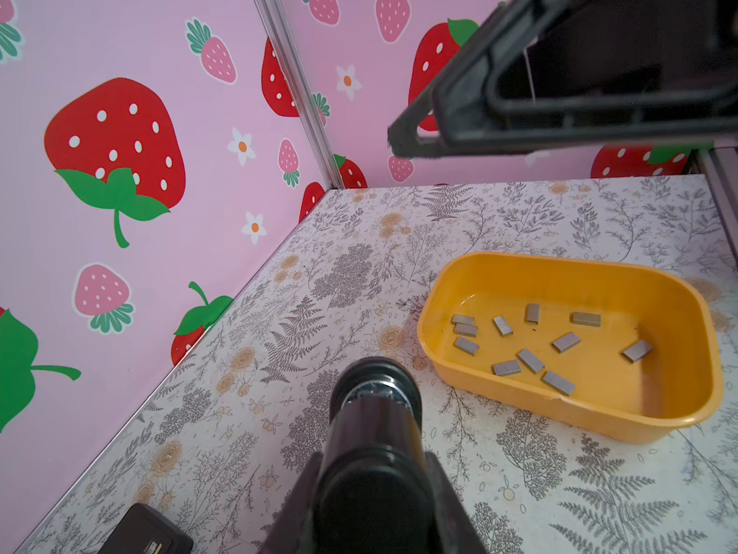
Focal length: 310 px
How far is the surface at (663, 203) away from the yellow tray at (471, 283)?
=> 313 millimetres.
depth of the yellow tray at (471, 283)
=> 418 millimetres.
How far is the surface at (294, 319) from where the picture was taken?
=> 513 millimetres.
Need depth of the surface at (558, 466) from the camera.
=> 270 millimetres.
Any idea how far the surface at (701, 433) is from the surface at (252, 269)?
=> 695 millimetres.
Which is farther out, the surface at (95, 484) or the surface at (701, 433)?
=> The surface at (95, 484).
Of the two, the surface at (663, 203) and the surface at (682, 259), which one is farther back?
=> The surface at (663, 203).
